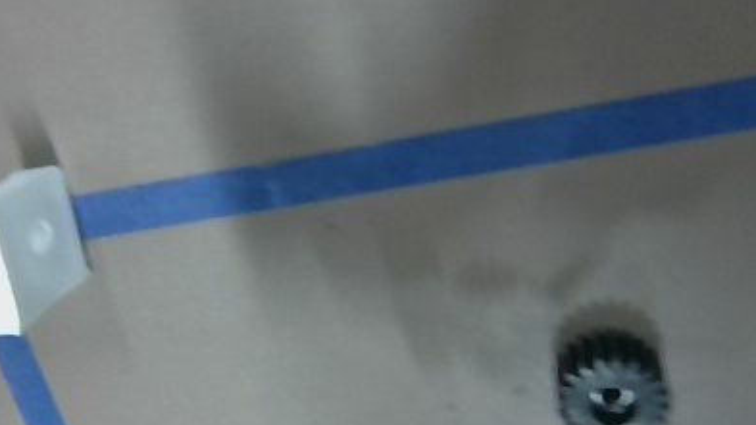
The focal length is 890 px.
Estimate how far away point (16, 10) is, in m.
0.167
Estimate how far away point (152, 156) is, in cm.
17.4
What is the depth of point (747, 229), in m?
0.163
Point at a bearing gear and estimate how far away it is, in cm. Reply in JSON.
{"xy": [610, 379], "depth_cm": 17.7}
